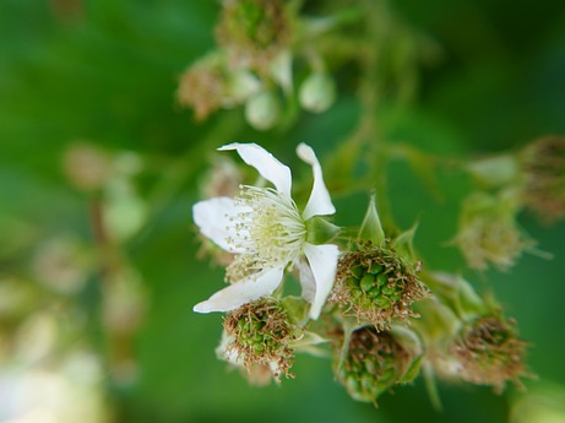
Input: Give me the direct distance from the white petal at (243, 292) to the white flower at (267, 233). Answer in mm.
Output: 13 millimetres
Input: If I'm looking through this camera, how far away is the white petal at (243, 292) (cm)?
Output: 16.8 centimetres
